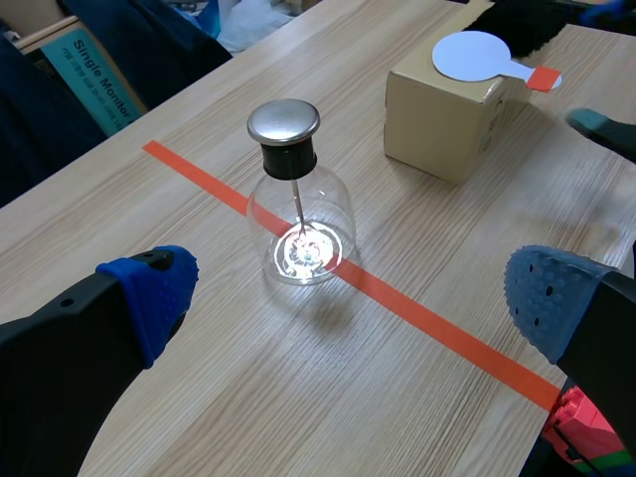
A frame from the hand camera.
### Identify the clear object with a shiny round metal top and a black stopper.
It is a glass electroscope with a metal rod hanging inside.

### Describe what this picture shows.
A gripper with blue textured fingertips is over a light wood table holding a glass vessel with a metal cap, a strip of orange-red tape, and a tan box with a white round paddle on top.

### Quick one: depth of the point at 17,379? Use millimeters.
61 mm.

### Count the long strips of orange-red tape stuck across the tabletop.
Just one.

